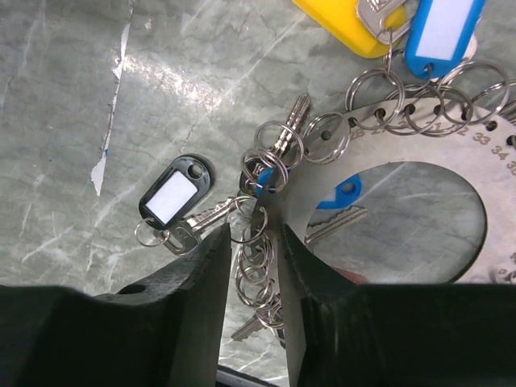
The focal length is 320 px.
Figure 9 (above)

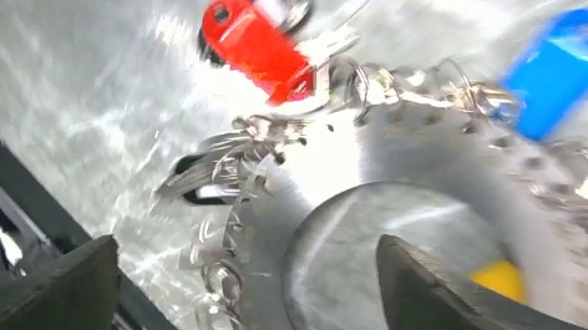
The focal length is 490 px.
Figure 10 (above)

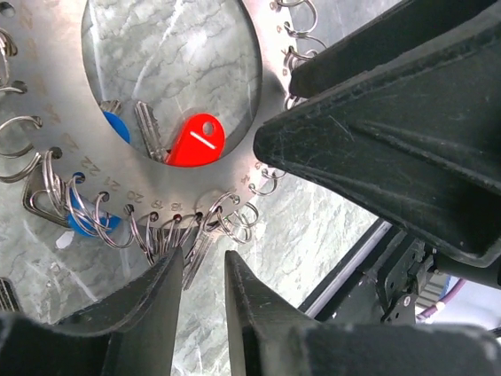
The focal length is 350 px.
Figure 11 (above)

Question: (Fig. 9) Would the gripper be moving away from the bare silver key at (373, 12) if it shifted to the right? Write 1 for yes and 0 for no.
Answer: 0

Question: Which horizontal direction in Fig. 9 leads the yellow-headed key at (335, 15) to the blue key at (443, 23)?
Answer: right

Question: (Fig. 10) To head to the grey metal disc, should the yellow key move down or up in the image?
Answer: up

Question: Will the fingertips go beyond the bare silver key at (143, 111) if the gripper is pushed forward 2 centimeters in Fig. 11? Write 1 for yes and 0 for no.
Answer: 0

